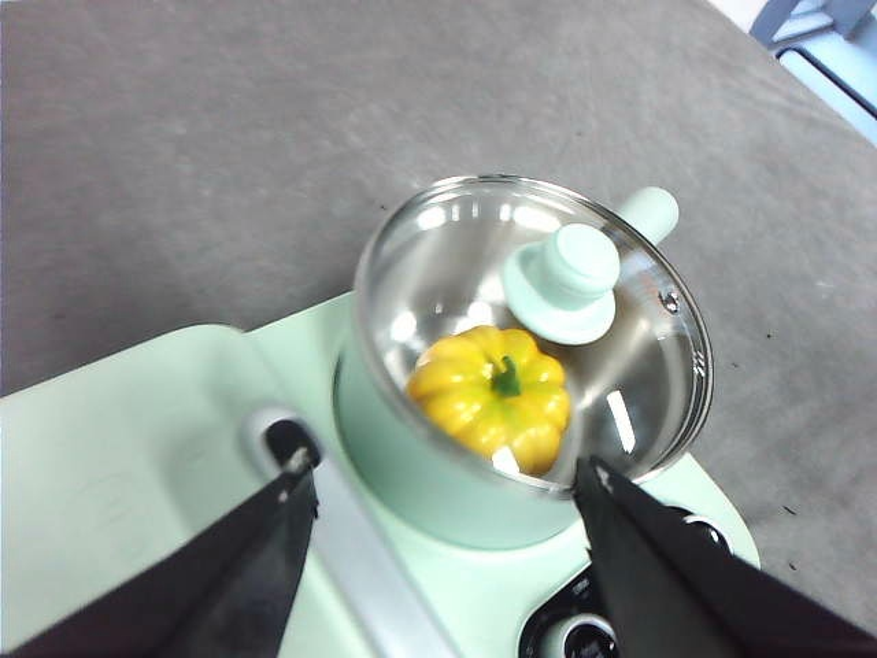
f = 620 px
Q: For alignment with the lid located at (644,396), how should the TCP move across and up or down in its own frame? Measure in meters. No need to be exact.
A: Right: 0.09 meters and down: 0.06 meters.
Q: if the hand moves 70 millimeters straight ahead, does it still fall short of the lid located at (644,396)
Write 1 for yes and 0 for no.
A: 1
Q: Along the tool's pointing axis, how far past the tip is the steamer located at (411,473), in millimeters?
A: About 110 millimeters.
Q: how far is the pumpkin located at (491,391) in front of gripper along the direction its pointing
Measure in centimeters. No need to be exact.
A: About 15 centimeters.
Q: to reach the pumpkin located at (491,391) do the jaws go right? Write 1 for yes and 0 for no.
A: 1
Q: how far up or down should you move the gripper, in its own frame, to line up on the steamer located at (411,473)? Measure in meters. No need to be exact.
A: Down: 0.07 meters.
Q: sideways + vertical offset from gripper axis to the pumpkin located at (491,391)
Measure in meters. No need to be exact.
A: Right: 0.02 meters and down: 0.05 meters.
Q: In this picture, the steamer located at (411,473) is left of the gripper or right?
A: Left.
